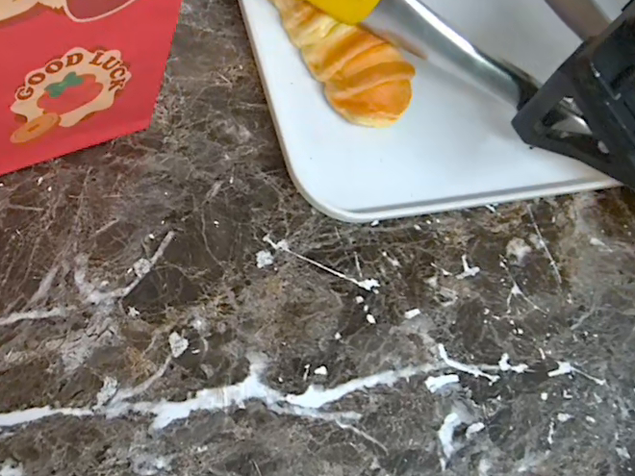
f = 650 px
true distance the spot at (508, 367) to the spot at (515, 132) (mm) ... 134
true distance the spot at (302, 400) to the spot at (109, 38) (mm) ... 182
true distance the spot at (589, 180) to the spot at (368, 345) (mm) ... 174
